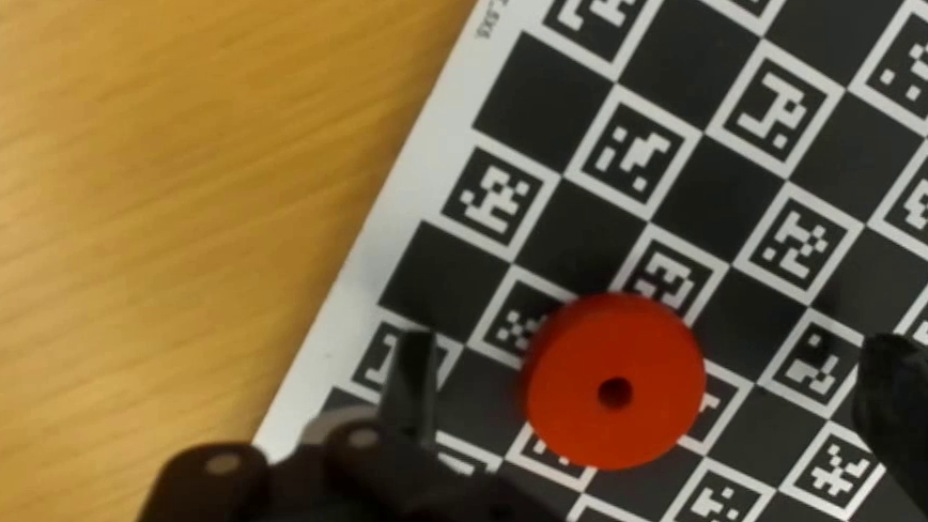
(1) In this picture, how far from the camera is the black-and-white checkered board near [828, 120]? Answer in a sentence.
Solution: The estimated depth of the black-and-white checkered board near [828, 120] from the camera is 0.151 m.
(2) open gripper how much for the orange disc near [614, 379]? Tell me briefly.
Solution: The width of the orange disc near [614, 379] is 0.036 m.
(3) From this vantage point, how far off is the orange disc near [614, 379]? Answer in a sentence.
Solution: The camera's distance to the orange disc near [614, 379] comes out to 0.159 m.
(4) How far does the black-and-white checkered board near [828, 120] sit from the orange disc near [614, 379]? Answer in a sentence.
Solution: A string stretched from the orange disc near [614, 379] to the black-and-white checkered board near [828, 120] would measure 0.065 m.
